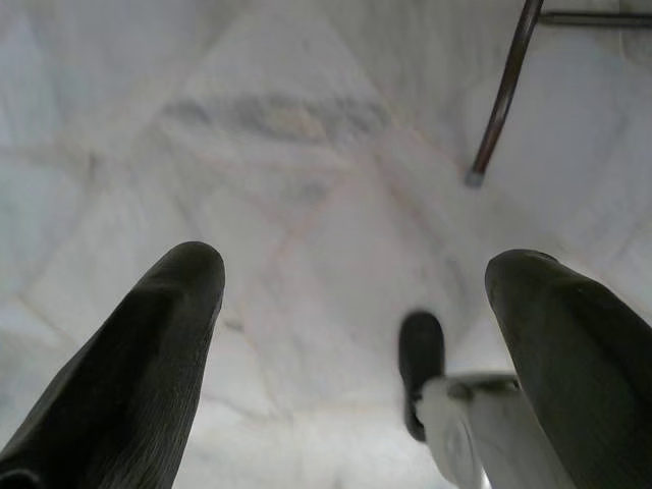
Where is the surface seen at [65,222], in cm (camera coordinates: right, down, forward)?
(-44.5, -3.4, 69.8)

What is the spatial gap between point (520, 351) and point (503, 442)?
0.563 ft

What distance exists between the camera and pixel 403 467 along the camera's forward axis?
0.619 m

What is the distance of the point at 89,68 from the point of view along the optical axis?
755mm

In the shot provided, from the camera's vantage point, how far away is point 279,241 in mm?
654

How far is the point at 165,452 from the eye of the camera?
0.224 feet

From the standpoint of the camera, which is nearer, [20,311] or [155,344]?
[155,344]

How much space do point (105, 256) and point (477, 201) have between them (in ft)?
1.974

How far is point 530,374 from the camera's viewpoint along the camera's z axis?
82 mm

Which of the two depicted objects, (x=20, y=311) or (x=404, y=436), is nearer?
(x=404, y=436)

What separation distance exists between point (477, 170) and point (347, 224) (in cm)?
20.5

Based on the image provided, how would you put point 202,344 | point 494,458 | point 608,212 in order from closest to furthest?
point 202,344 → point 494,458 → point 608,212

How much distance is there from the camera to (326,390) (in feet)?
2.086

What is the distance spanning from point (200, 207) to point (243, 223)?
78 mm

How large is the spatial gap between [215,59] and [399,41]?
304 mm

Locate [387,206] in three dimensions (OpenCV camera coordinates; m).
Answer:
(0.089, -0.057, 0.642)

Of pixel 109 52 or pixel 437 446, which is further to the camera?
pixel 109 52

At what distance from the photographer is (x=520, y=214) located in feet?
2.054

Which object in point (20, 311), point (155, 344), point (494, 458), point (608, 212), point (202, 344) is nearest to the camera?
point (155, 344)

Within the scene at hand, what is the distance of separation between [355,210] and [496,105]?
244 mm

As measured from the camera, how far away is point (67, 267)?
2.265 ft

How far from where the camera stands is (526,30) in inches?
20.25

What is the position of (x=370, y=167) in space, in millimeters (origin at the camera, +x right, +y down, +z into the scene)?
(63, -117, 648)
